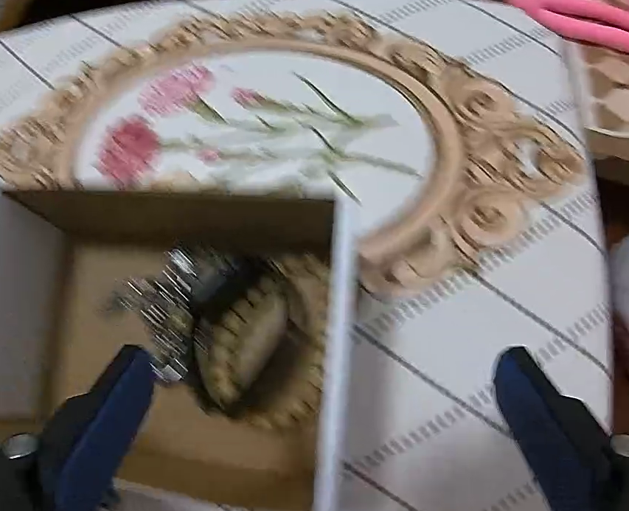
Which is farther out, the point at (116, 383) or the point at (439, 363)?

point at (439, 363)

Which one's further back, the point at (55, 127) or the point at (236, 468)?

point at (55, 127)

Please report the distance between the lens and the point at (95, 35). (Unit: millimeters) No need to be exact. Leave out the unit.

297

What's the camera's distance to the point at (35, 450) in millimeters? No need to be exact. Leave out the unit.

69

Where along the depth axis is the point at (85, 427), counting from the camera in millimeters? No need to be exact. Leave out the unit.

78

